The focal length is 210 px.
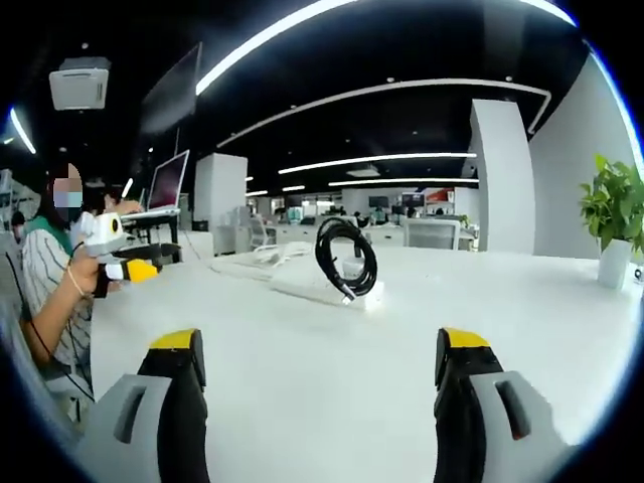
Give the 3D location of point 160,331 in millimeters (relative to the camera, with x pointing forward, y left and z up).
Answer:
(194, 202, -114)

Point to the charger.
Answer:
[346, 258]

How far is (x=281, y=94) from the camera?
2516 millimetres

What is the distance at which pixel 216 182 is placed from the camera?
13.291 feet

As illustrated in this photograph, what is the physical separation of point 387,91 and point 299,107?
4.513ft

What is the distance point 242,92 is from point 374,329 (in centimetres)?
335.2

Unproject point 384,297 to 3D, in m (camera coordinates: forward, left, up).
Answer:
(0.366, -0.117, -0.102)

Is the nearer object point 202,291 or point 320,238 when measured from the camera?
point 320,238

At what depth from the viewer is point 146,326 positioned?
0.195 metres

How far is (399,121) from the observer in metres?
2.993

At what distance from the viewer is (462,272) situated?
1.698ft

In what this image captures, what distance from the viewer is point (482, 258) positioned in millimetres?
706

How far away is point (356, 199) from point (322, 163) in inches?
46.19

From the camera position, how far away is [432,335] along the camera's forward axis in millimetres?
221

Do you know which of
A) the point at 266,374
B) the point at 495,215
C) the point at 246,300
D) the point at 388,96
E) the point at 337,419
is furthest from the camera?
the point at 388,96

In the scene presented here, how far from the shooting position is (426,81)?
1.815 meters

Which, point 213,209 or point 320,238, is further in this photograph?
point 213,209

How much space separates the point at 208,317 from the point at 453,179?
5.279 metres
